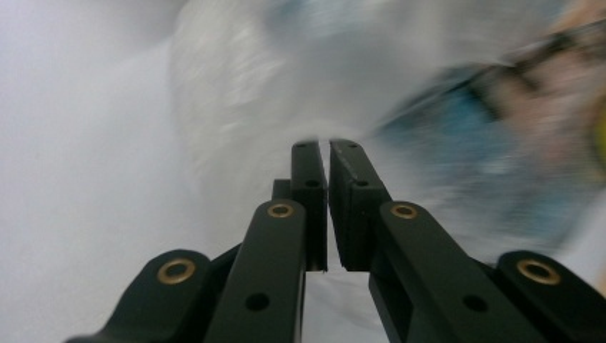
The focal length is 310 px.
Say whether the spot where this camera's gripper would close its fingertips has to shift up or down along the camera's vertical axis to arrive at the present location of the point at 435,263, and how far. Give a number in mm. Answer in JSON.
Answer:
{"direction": "down", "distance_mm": 22}

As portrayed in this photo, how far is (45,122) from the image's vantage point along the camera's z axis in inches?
6.94

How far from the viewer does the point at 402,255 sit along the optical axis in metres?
0.062

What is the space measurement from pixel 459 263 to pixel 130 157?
175 millimetres

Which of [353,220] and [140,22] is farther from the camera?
[140,22]

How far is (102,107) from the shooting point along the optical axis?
184mm

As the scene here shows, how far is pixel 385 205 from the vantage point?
0.255 ft

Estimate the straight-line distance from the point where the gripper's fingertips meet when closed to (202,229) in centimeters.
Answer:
9.0

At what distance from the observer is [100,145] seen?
176 millimetres

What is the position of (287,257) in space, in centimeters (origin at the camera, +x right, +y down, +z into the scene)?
(-0.3, 1.7, 6.2)

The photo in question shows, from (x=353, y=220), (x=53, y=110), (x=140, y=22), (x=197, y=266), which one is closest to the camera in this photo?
(x=197, y=266)

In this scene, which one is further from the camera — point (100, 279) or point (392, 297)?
point (100, 279)

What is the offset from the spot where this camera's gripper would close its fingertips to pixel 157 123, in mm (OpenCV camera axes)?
(-92, -24, 78)

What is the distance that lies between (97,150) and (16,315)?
0.281ft

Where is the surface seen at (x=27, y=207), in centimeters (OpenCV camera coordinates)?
(-14.2, 1.9, 15.9)

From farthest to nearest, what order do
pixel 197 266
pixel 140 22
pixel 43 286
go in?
1. pixel 140 22
2. pixel 43 286
3. pixel 197 266

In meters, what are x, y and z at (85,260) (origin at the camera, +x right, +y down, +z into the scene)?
(-0.109, 0.044, 0.153)

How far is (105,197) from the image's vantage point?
165mm

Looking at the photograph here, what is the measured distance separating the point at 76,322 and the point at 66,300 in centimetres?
1.1

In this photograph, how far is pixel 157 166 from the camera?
176mm

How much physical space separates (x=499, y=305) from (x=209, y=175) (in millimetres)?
155

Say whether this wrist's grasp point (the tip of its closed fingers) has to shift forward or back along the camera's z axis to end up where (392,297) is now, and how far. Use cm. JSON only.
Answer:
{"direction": "back", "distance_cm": 3.8}

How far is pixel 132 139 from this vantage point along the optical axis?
0.179m

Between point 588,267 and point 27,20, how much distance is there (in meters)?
0.373

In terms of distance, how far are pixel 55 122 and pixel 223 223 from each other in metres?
0.115

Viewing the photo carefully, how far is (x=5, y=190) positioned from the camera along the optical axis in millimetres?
160

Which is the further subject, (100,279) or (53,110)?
(53,110)
